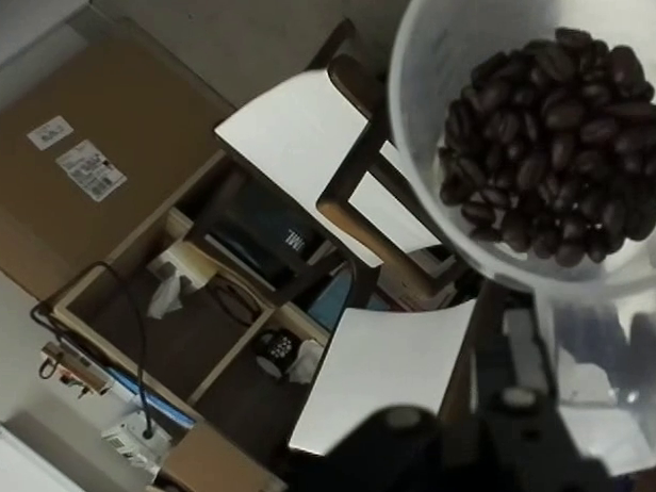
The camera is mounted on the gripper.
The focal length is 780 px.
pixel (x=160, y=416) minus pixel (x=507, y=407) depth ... 1779 millimetres
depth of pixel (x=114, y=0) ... 2594 millimetres
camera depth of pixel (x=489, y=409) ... 123 millimetres
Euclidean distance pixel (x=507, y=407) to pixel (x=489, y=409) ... 3 millimetres
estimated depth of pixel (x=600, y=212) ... 156 millimetres
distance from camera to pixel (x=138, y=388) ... 1899 millimetres
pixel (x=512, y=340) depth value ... 149 millimetres
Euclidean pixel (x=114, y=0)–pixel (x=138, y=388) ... 1316 millimetres
